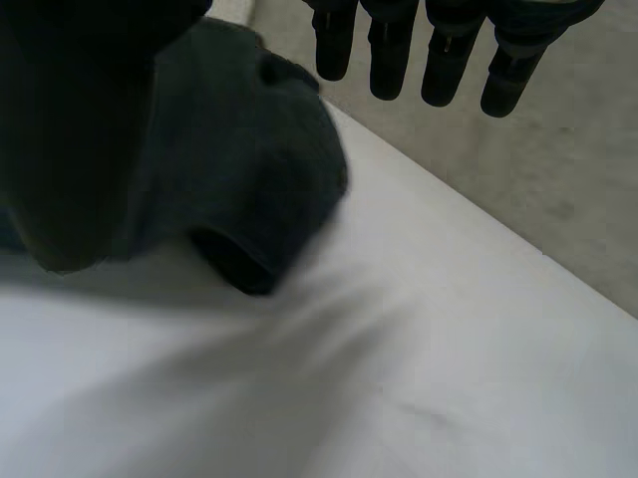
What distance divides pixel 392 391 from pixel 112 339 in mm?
151

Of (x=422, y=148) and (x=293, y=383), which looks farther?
(x=422, y=148)

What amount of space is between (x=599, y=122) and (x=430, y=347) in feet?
1.620

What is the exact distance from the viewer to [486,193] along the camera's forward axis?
2.183 ft

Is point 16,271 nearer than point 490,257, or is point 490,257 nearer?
point 16,271

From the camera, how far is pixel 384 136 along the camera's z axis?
30.03 inches

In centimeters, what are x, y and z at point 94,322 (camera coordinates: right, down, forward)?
(-10.2, 4.0, 17.9)

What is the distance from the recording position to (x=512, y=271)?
0.479 meters

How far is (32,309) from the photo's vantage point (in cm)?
17.2

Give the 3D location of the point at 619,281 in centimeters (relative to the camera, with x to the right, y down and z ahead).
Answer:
(44.7, 6.7, 57.2)

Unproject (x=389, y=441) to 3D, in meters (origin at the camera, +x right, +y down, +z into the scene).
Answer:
(0.037, 0.104, 0.197)

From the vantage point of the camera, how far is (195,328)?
201 mm

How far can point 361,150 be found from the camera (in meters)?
0.615

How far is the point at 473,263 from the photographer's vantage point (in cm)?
43.8

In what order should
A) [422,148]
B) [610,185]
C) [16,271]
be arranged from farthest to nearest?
[422,148], [610,185], [16,271]

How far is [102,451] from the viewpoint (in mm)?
141

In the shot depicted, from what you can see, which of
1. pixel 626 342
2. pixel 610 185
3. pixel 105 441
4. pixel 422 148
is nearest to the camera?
pixel 105 441

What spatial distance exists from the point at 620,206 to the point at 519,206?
131mm

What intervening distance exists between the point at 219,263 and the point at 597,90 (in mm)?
599

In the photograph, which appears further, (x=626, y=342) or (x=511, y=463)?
(x=626, y=342)

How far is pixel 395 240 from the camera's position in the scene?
0.393 m

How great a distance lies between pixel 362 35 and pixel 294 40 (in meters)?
0.175

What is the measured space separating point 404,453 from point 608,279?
552 millimetres
